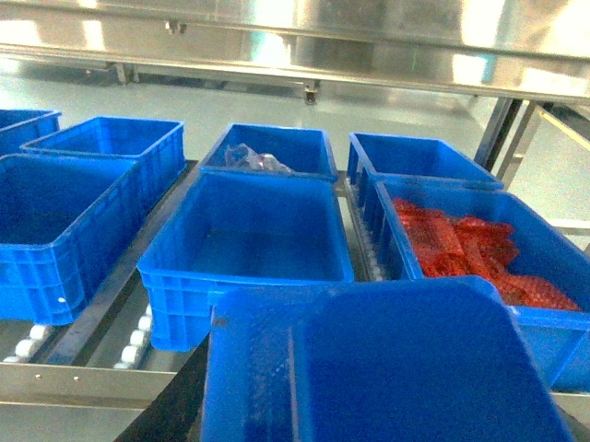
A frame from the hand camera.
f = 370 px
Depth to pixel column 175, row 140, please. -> 1.201 metres
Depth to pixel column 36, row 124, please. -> 1.134 metres
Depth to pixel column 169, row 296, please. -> 0.543 metres
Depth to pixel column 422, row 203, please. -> 0.922 metres
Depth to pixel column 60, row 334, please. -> 0.627 metres
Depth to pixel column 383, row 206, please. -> 0.805 metres
